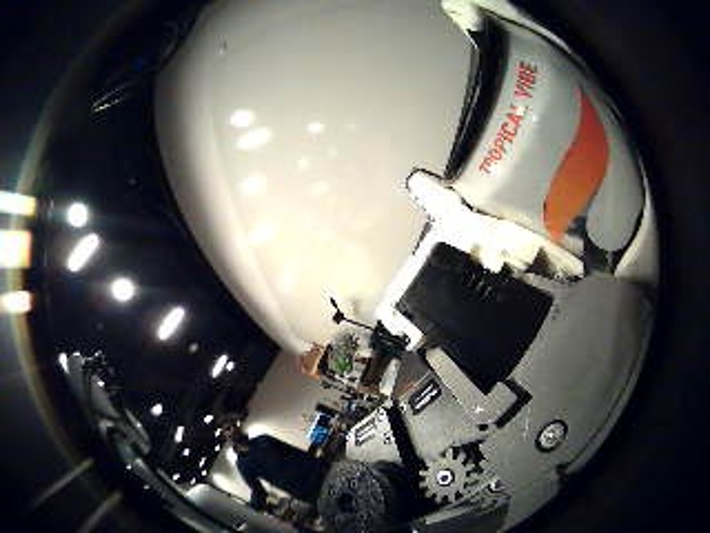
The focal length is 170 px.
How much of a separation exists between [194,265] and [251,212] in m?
3.29

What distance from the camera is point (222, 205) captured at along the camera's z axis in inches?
50.58

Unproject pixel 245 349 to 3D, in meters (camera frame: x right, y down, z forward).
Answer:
(-3.186, 2.645, 4.284)

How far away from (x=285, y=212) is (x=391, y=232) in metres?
0.66

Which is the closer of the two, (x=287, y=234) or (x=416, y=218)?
(x=416, y=218)

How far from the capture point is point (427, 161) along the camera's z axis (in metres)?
0.51

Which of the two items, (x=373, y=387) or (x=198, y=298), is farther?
(x=198, y=298)

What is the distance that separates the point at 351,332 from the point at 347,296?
608 mm

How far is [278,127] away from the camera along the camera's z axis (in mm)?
627

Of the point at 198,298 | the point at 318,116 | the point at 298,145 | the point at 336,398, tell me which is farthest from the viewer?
the point at 336,398

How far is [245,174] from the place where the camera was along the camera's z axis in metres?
0.92

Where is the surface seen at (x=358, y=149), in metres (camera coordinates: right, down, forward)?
(0.029, -0.433, 0.585)

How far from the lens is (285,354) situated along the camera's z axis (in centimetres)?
555.8

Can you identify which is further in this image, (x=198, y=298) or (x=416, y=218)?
(x=198, y=298)

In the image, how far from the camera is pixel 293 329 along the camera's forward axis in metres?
2.81

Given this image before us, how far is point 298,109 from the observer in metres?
0.54

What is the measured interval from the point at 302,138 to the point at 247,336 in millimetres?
5549

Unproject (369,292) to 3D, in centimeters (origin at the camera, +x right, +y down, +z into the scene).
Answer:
(12.9, 20.5, 116.5)

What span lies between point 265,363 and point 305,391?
1.72 meters

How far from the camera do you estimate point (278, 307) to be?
2.33 m

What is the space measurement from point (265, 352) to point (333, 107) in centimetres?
647.4

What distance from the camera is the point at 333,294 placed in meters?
1.39

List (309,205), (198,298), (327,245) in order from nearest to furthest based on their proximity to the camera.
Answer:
(309,205) < (327,245) < (198,298)
